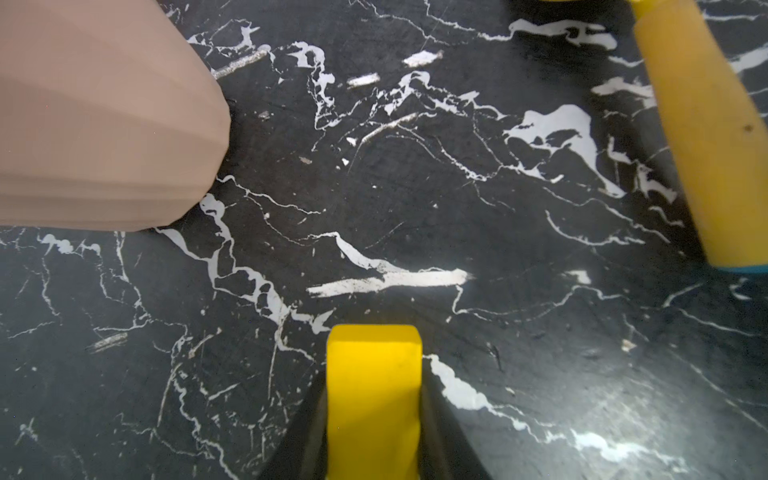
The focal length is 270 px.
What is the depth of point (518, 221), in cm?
12.8
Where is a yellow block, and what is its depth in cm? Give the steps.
Pixel: (374, 354)
Edge pixels: (327, 402), (419, 402)
Span in pixels = 419 - 327 = 92 px
True span ~ 2.7 cm
Distance from the camera = focal length * true span / span in pixels = 270 * 2.7 / 92 = 7.9 cm
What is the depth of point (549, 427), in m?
0.110
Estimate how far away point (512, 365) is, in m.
0.117
